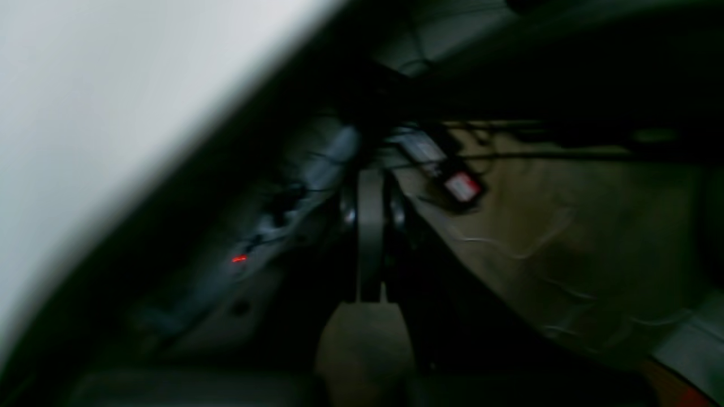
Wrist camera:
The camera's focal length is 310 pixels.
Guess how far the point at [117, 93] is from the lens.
93 mm
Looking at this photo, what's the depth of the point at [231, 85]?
99 mm
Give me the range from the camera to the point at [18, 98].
90 mm
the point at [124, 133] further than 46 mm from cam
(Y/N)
Y
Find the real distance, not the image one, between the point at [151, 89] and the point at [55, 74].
27 mm
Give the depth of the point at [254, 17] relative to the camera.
95 mm
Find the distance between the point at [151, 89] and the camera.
94 mm
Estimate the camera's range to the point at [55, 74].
90 mm
